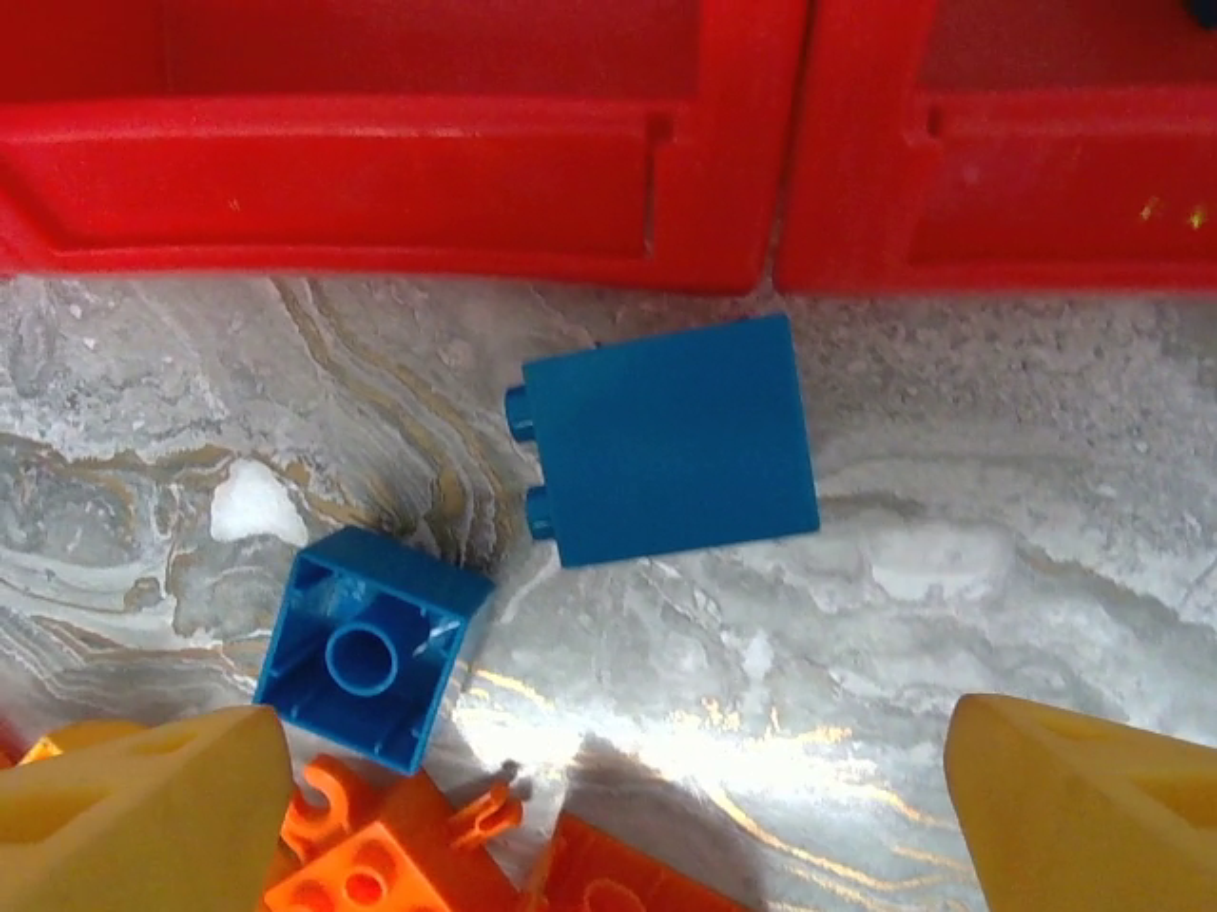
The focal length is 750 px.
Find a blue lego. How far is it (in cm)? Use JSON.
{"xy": [674, 447], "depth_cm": 10.5}
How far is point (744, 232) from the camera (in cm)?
9.5
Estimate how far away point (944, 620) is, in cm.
13.6
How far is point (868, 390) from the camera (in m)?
0.13
